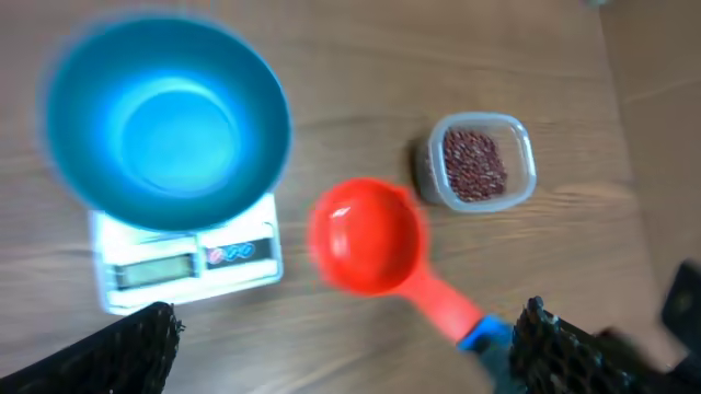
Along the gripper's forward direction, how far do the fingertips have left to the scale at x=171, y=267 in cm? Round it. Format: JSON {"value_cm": 19}
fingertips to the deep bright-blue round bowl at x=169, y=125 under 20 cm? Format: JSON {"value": false}
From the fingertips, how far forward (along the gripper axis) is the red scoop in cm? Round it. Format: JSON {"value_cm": 10}
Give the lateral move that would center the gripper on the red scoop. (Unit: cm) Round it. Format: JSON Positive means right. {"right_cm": 1}
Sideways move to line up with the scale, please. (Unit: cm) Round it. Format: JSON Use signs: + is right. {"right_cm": -16}
